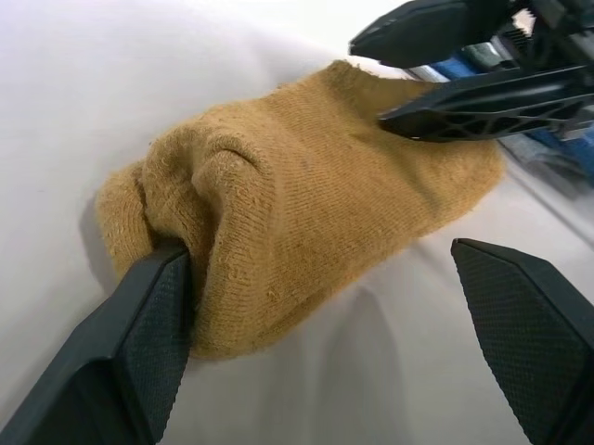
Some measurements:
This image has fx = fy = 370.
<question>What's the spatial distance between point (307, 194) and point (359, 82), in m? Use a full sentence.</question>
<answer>The distance of point (307, 194) from point (359, 82) is about 0.071m.</answer>
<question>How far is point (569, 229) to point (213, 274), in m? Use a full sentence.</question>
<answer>The distance from point (569, 229) to point (213, 274) is 0.203m.</answer>
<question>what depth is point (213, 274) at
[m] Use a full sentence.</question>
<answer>Point (213, 274) sits 0.082m from the camera.</answer>
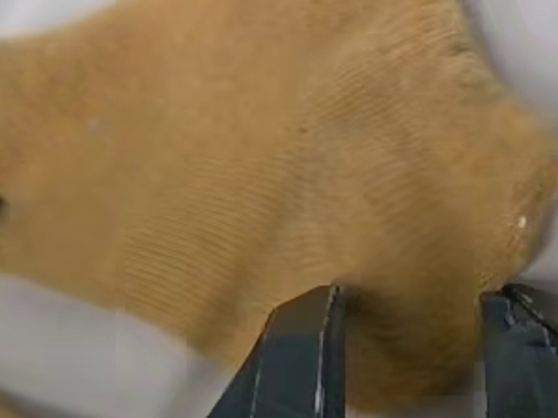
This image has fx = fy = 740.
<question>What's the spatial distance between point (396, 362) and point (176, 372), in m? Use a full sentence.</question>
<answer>The distance of point (396, 362) from point (176, 372) is about 0.040m.</answer>
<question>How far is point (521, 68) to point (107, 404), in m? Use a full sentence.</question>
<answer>The distance from point (521, 68) to point (107, 404) is 0.086m.</answer>
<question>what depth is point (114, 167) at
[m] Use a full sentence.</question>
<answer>Point (114, 167) sits 0.137m from the camera.</answer>
